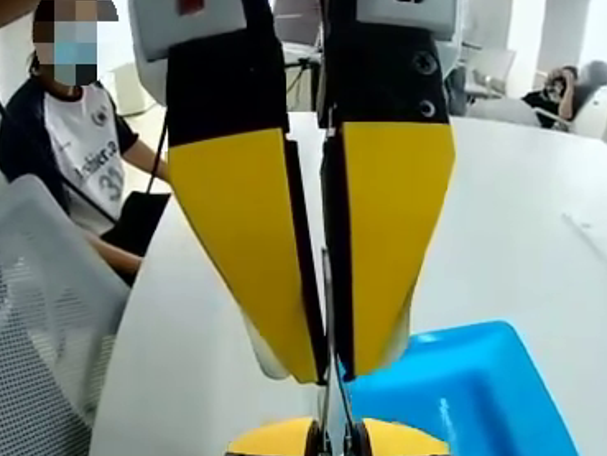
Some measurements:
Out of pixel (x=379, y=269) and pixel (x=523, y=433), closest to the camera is pixel (x=379, y=269).
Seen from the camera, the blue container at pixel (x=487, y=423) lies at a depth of 0.19m.
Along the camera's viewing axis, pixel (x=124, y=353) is 0.26m out.
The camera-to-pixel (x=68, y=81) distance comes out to 0.61m.
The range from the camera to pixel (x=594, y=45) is 2.57m.
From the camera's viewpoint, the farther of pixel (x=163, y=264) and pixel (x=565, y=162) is pixel (x=565, y=162).
